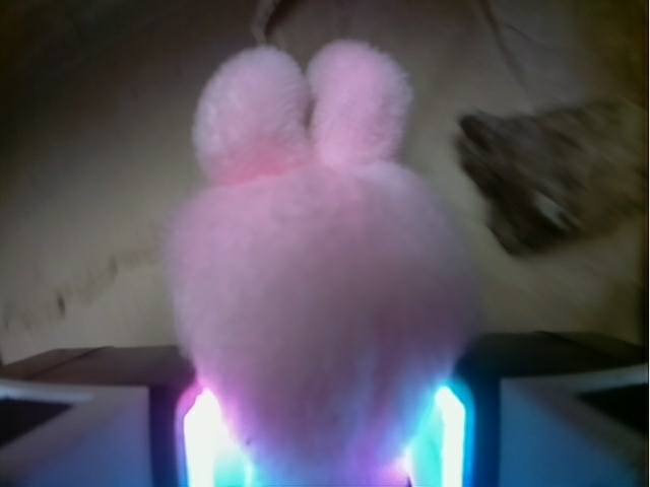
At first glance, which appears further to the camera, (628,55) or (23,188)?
(23,188)

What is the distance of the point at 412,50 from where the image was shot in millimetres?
81

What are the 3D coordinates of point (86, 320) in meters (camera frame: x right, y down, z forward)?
(-0.056, 0.018, 0.082)

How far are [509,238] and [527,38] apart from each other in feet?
0.164

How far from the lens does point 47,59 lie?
0.090 metres

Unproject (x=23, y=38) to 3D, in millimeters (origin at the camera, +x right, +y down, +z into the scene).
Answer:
(-84, -62, 86)

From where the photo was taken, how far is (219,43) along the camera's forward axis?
9.0cm

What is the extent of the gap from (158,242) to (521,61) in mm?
101

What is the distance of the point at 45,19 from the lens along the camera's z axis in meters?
0.085

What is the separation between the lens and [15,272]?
8.3cm

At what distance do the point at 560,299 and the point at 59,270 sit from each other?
12.6 centimetres

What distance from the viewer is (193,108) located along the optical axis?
0.290 feet

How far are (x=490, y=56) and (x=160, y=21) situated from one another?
0.294 feet

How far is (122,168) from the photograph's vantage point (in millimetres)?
87

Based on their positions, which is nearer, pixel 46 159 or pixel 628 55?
pixel 628 55

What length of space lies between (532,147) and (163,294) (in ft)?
0.286

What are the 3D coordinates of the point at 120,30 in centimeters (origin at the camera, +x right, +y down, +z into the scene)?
(-5.4, -6.2, 9.0)

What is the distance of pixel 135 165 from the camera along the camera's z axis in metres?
0.087

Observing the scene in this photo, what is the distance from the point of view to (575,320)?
7.7cm

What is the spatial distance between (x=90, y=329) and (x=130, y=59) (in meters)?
0.075
